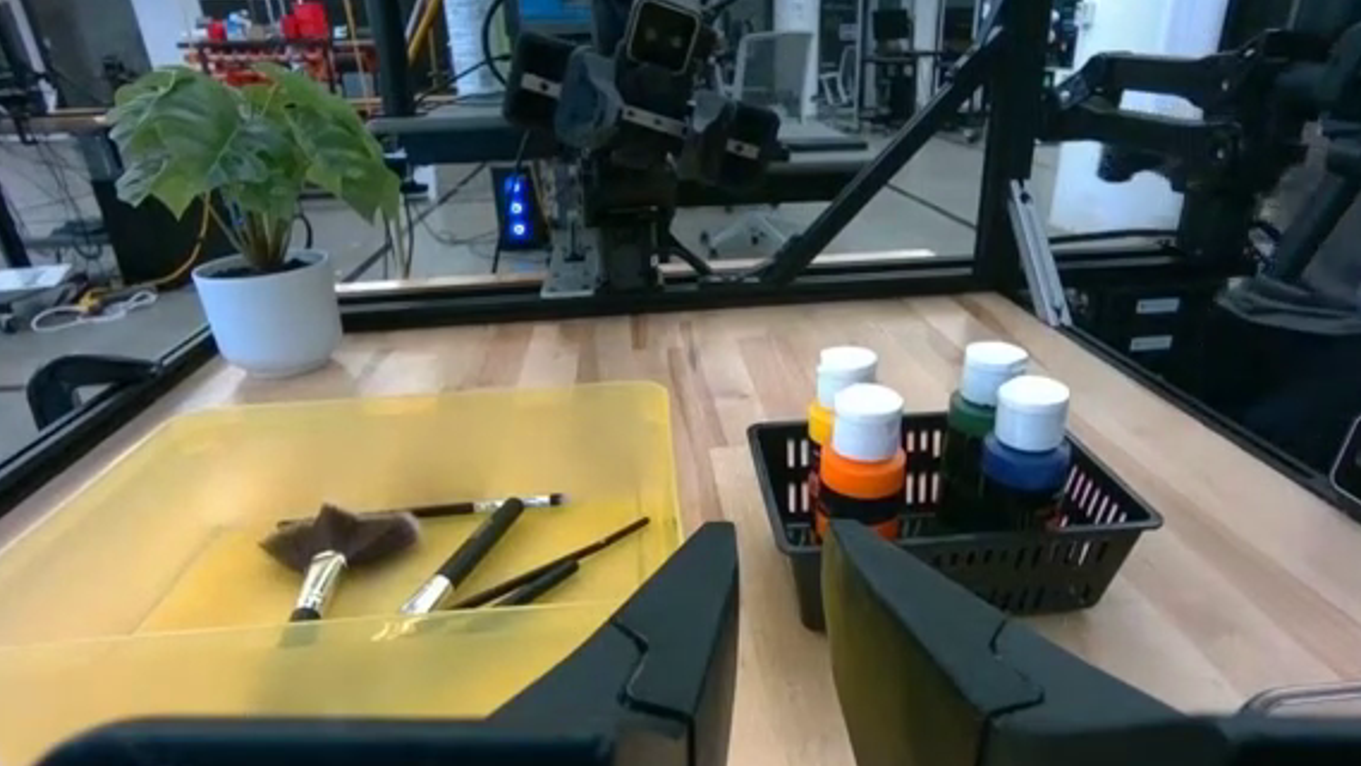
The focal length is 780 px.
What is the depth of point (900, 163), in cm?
70.6
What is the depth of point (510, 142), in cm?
113.0
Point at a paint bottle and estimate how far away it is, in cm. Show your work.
Pixel: (862, 458)
Edge pixels: (824, 456), (905, 464)
Size in pixels = sqrt((905 - 824)^2 + (464 - 456)^2) = 81 px
Actual size: about 3.2 cm
Distance from the camera = focal length * actual size / size in pixels = 780 * 3.2 / 81 = 30.8 cm
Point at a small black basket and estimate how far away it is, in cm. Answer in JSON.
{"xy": [1044, 573], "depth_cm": 31.8}
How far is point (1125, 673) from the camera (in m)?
0.304
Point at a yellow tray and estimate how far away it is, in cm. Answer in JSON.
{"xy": [60, 659], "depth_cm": 24.0}
